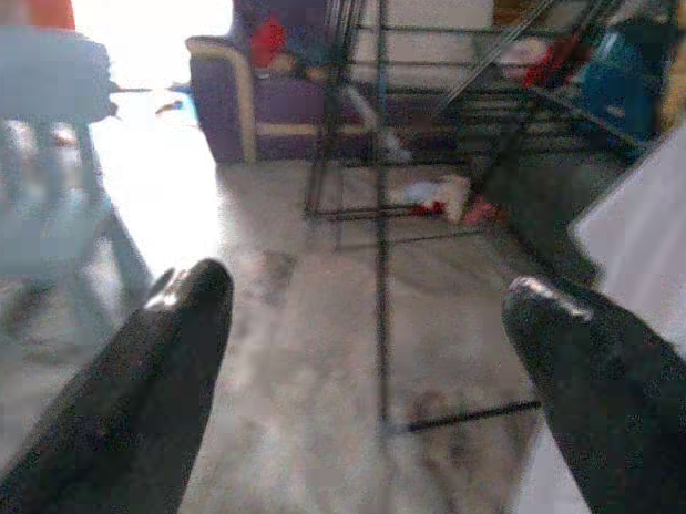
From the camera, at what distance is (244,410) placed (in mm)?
917

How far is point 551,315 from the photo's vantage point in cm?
8.5

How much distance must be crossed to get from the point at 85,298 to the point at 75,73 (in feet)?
1.504

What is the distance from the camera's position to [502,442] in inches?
36.84

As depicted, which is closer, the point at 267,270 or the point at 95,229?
the point at 95,229

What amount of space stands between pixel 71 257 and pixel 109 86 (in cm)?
36.6

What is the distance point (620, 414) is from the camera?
0.222 feet

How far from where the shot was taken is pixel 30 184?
0.989 m

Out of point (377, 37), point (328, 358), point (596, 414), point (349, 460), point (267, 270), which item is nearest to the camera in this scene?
point (596, 414)

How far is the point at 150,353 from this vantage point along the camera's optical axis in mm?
67

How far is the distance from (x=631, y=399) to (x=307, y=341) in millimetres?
1036

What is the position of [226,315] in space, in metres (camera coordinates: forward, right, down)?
(0.101, -0.026, 0.013)

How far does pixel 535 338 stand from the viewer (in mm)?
91

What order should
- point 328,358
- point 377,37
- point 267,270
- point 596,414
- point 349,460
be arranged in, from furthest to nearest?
point 267,270 > point 328,358 > point 349,460 > point 377,37 > point 596,414

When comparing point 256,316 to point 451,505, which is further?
point 256,316

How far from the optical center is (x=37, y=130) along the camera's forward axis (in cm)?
94.1

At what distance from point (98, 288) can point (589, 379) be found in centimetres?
124.0

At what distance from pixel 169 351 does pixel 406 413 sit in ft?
3.168

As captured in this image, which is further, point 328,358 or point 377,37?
point 328,358

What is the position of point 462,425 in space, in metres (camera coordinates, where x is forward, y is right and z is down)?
(0.955, 0.253, 0.359)

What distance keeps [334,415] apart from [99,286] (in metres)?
0.675

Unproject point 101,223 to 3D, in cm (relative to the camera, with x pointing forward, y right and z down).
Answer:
(92.2, -49.7, -6.9)

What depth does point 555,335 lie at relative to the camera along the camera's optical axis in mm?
84
